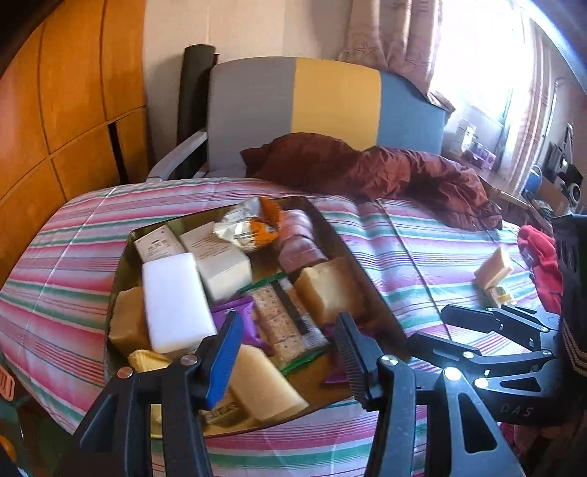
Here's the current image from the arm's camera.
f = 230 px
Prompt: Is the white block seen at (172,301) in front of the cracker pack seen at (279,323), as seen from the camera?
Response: Yes.

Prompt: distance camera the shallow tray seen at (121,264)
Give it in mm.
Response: Around 229 mm.

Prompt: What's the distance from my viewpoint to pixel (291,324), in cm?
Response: Around 21.5 cm.

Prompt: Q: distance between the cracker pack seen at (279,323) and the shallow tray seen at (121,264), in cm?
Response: Around 20.9 cm.

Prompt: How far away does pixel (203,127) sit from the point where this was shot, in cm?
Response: Around 89.5 cm.

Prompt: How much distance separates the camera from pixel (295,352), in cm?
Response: Around 19.6 cm.

